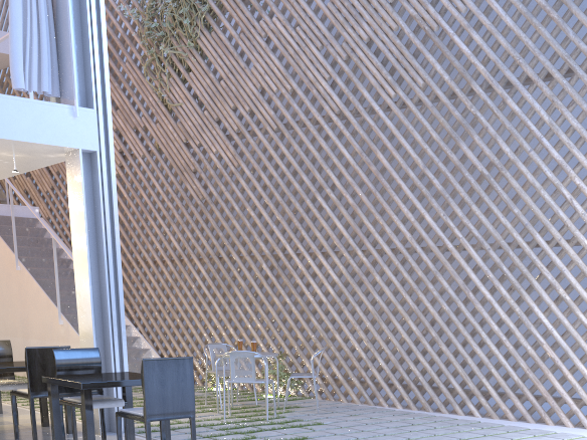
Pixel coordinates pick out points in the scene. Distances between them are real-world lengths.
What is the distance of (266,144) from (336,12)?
0.87 m

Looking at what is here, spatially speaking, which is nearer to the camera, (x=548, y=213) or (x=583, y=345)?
(x=583, y=345)

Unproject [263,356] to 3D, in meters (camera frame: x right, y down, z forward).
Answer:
(-0.16, 0.67, 4.27)

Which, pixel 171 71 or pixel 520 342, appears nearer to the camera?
pixel 520 342

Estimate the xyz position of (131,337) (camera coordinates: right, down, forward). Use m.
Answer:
(-1.27, 0.89, 6.63)

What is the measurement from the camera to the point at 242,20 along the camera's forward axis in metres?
5.97

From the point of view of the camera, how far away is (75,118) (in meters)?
3.93

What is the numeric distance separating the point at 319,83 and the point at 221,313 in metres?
1.64

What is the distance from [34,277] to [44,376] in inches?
152

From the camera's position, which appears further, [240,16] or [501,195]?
[240,16]

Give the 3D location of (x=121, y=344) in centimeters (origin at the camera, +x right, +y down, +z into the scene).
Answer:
(-80, 56, 394)

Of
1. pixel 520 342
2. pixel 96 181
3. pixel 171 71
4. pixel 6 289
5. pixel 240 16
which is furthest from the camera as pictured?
pixel 6 289

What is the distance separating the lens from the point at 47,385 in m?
3.23

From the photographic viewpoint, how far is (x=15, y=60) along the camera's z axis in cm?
390

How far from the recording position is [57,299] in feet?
21.2

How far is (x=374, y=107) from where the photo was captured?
512 centimetres

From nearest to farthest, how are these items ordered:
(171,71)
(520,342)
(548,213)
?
(520,342), (548,213), (171,71)

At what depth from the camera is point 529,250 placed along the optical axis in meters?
4.30

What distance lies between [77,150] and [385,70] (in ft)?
6.25

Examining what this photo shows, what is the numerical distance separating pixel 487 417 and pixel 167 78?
3.39 metres

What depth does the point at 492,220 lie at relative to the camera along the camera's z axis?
5.89 m

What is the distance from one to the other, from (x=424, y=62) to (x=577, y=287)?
1553mm

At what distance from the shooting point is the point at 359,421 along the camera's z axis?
4.21m
